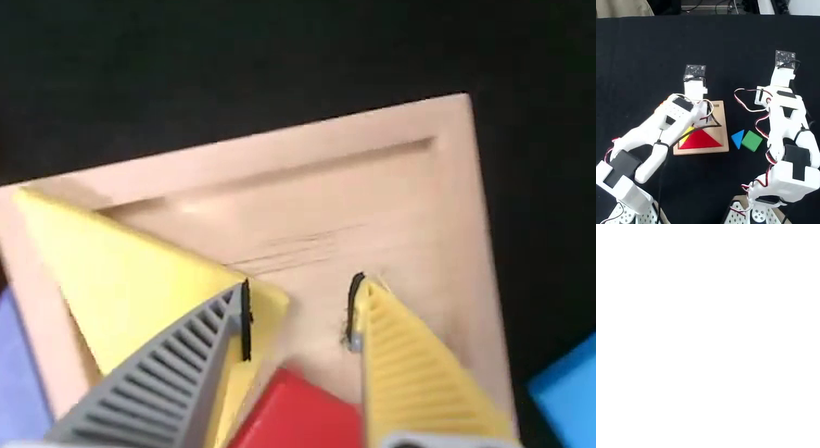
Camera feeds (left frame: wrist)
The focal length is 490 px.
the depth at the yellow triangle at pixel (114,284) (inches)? 4.6 in.
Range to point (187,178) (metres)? Somewhere near 0.118 m.
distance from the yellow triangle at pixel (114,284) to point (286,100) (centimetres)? 6.2 cm
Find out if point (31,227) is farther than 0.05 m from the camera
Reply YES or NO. YES
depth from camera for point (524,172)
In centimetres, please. Depth: 13.6 cm.
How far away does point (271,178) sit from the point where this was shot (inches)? It's roughly 4.9 in from the lens.
